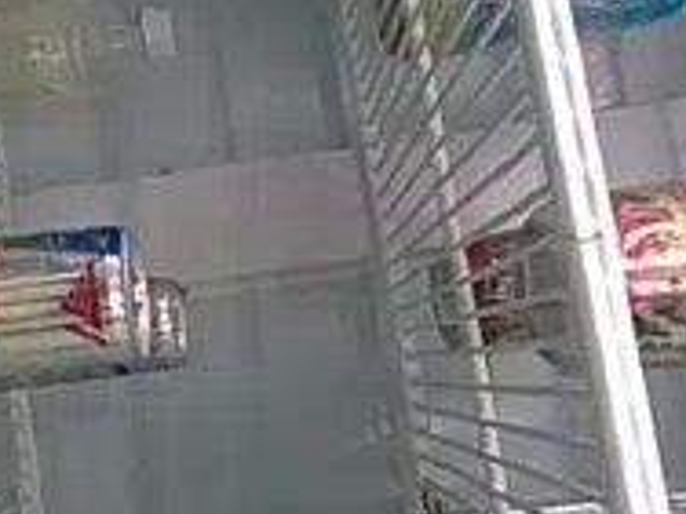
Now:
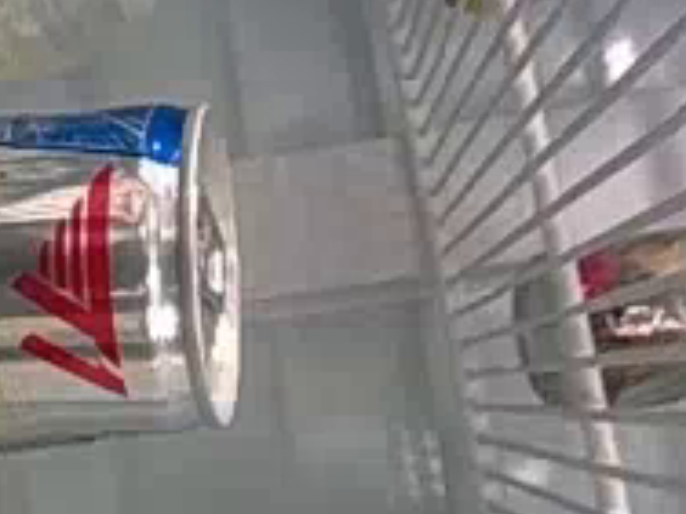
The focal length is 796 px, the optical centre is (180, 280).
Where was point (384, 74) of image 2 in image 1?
[347, 95]
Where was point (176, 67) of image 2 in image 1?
[180, 86]
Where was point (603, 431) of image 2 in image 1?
[479, 362]
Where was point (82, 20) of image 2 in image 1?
[118, 64]
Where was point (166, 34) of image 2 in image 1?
[171, 59]
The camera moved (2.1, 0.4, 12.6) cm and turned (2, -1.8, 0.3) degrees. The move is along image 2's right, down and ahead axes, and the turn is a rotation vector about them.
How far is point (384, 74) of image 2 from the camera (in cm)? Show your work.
Match in image 1: (347, 95)
Lens distortion: small
Corrected for the turn = (347, 95) rotated by (-2, 1.8, -0.3) degrees = (371, 122)
Disparity in y = 122 − 74 = 48 px
Pixels from centre = 122 − 280 = -158 px
Depth = (focal length × move down − pixels from centre × move ahead) / disparity = (796 × 0.4 − (-158) × 12.6) / 48 = (318.4 − (-1990.8)) / 48 = 2309.2 / 48 = 48.1 cm
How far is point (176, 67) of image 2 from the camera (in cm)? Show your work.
Match in image 1: (180, 86)
Lens distortion: small
Corrected for the turn = (180, 86) rotated by (-2, 1.8, -0.3) degrees = (204, 115)
Disparity in y = 115 − 67 = 48 px
Pixels from centre = 115 − 280 = -165 px
Depth = (focal length × move down − pixels from centre × move ahead) / disparity = (796 × 0.4 − (-165) × 12.6) / 48 = (318.4 − (-2079)) / 48 = 2397.4 / 48 = 49.9 cm
